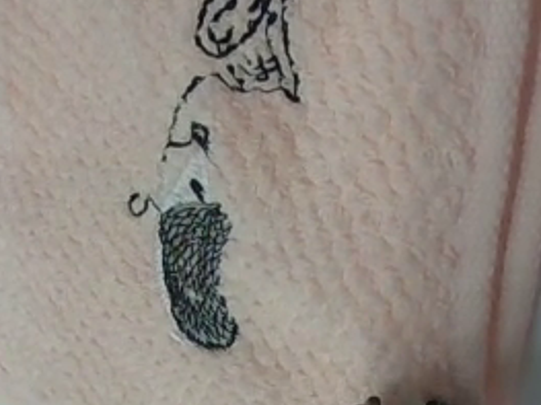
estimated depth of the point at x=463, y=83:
122 millimeters
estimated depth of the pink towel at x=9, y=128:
191 millimeters
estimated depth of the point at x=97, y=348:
197 millimeters
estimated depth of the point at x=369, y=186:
137 millimeters
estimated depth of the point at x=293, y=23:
138 millimeters
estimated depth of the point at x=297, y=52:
139 millimeters
